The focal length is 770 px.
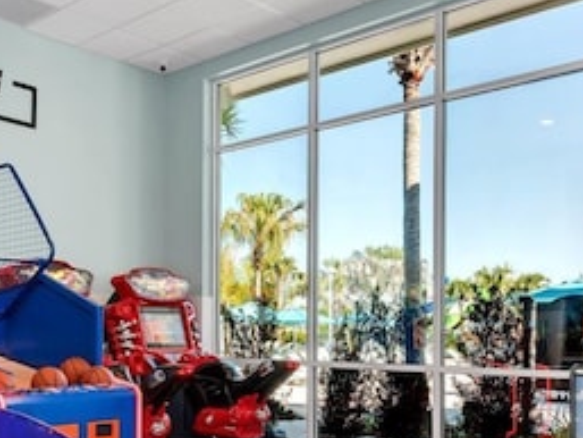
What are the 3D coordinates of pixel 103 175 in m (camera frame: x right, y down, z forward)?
(-1.73, -0.39, 7.02)

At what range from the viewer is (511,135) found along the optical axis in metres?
5.90

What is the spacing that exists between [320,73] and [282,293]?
189 centimetres

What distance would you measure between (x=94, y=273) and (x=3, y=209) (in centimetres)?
131

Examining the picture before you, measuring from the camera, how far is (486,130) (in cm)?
600

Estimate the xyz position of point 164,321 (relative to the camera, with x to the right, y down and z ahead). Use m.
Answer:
(-1.06, 0.85, 6.34)

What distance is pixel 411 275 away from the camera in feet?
20.2

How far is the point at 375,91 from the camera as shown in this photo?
259 inches

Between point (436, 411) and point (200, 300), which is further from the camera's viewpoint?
point (200, 300)

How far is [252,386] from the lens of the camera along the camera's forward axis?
19.1 ft

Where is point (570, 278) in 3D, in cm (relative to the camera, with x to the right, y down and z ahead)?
(179, 42, 551)

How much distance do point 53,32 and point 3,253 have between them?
2.08 metres

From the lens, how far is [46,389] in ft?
13.0

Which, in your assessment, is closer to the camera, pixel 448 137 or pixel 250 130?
pixel 448 137

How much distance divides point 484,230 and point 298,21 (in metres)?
2.33

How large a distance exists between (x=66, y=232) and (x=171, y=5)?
2065 mm

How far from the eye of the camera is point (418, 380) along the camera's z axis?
6077 millimetres

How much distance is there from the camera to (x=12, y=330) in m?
4.90

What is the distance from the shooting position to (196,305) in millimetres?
7153

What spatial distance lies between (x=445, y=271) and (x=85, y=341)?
109 inches
